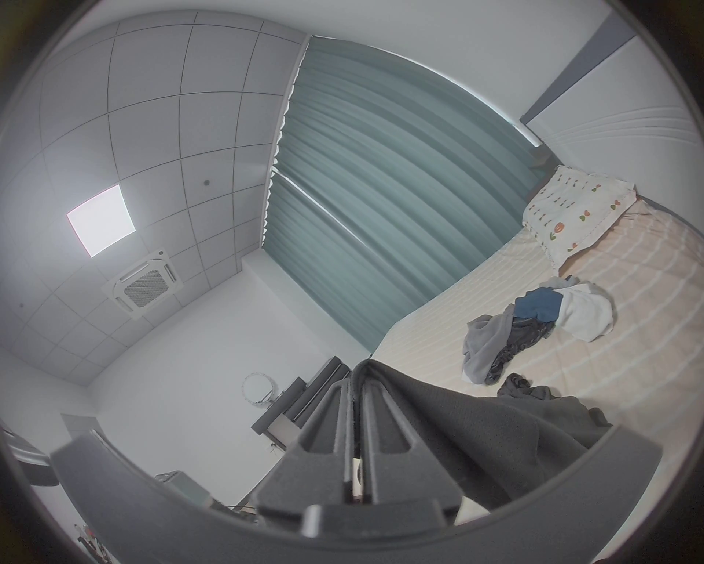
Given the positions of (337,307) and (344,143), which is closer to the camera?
(344,143)

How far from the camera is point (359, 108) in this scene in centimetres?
131.5

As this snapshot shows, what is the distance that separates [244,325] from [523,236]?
11.951 feet

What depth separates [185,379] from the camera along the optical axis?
2.13 m

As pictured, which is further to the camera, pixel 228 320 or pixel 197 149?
pixel 228 320

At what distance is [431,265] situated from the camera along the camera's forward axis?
5.838 feet

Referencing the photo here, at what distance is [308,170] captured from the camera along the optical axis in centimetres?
196.5

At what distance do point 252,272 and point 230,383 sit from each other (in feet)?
6.22

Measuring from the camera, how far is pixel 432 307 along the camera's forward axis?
56.68 inches

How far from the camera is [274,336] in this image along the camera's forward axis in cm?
305.0

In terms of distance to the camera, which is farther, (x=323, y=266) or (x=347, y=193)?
(x=323, y=266)

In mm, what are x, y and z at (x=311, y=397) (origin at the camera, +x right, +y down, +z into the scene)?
(-581, 1653, 2467)

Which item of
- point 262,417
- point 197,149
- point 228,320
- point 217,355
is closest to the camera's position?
point 197,149

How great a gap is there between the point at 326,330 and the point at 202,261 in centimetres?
225.1

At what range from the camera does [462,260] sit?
157.3cm

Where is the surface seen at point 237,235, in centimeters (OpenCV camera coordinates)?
(-179.6, -72.9, 266.9)

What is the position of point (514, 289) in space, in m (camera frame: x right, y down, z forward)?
(0.709, 0.031, 0.671)

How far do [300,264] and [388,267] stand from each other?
61.07 inches

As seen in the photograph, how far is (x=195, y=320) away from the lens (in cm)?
261.8

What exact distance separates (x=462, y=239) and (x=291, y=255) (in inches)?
97.52

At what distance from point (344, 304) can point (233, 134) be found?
2.60 m

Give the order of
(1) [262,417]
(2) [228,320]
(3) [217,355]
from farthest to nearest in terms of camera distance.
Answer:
(2) [228,320], (3) [217,355], (1) [262,417]

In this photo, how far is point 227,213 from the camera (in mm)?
2202
